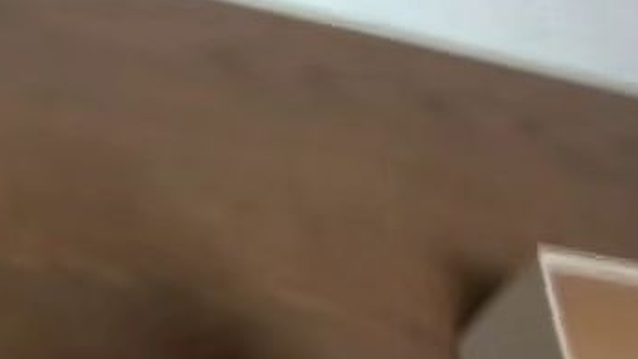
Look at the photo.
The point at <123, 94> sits 46.3 cm from the camera.
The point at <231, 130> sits 46.6 cm from the camera.
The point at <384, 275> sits 40.7 cm from the camera.
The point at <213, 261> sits 37.8 cm from the camera.
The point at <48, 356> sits 30.6 cm from the camera.
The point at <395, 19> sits 61.1 cm from the camera.
